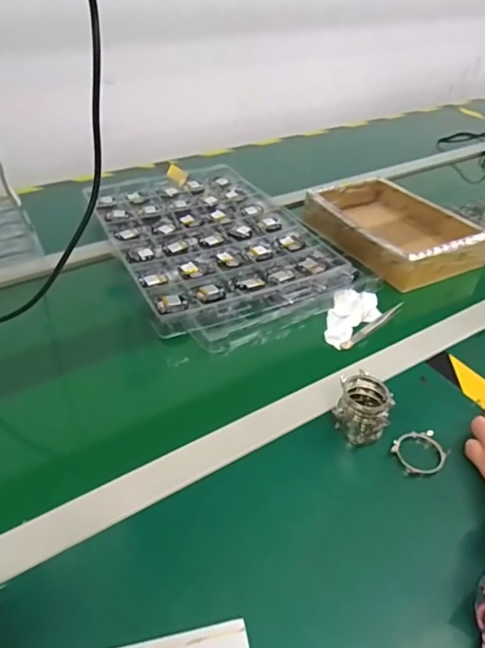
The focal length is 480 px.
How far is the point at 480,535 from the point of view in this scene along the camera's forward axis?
41.6 cm

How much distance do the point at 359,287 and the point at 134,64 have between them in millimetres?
1529

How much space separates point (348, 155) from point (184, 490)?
1.238 metres

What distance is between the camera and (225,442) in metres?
0.479

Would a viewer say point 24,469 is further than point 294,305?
Yes

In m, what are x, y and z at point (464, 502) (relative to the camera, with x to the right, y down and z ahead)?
(0.205, 0.164, 0.440)

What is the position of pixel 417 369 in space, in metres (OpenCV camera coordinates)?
(0.214, 0.056, 0.581)

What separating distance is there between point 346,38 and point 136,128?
996mm

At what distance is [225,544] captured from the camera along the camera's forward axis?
1.318 feet

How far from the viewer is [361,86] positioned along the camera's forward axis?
2.335 m

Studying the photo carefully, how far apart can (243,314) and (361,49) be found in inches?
80.35

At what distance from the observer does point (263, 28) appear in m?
1.922

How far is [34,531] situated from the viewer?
40.9 cm

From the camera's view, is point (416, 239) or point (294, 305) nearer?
point (294, 305)

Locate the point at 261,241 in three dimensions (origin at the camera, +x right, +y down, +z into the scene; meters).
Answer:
(0.032, -0.136, 0.784)

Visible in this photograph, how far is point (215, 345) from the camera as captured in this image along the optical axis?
2.006 feet

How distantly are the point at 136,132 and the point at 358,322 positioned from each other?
170.9 cm

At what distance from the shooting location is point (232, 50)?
193.8cm

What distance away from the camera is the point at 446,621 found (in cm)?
36.3

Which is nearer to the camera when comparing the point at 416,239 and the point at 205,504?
the point at 205,504

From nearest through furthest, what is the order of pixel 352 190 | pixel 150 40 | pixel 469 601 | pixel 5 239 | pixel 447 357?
pixel 469 601, pixel 447 357, pixel 5 239, pixel 352 190, pixel 150 40

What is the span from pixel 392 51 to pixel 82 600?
8.568ft

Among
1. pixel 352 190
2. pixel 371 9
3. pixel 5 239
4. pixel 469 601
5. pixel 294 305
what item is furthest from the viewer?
pixel 371 9
